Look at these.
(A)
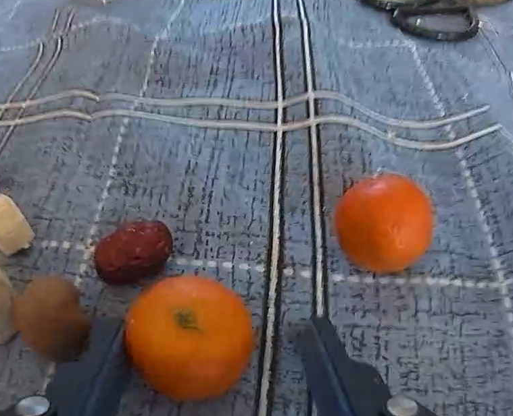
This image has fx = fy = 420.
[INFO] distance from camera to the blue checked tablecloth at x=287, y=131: 0.181 m
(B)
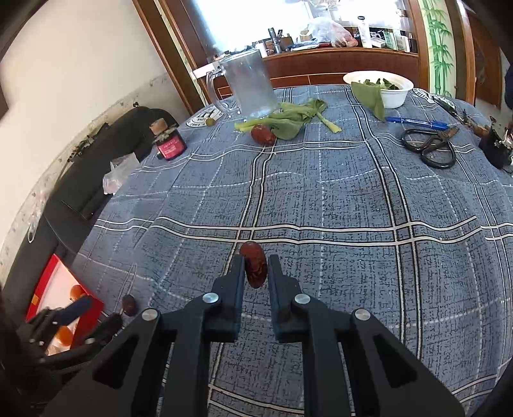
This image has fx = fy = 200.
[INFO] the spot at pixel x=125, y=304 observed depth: 0.170 m
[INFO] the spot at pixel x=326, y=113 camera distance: 0.320 m
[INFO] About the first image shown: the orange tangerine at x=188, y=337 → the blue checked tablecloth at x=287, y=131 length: 0.110 m
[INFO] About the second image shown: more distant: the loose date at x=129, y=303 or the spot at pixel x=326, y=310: the loose date at x=129, y=303
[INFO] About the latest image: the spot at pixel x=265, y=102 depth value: 0.334 m
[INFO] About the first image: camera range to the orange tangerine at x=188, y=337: 0.098 m
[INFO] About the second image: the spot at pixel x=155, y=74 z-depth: 1.159 m
